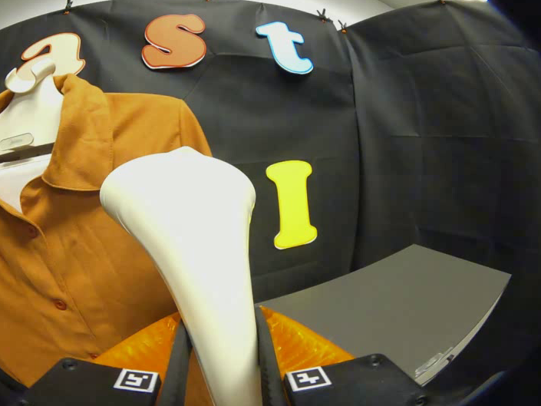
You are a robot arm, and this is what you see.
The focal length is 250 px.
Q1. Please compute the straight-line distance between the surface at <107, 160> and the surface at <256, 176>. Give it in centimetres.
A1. about 59.0cm

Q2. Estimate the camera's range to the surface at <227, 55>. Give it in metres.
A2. about 0.662m

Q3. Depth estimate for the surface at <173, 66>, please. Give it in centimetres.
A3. about 58.7cm

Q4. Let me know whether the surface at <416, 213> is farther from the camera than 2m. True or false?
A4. false

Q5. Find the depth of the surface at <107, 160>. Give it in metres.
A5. about 0.189m

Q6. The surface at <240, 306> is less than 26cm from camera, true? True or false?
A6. true

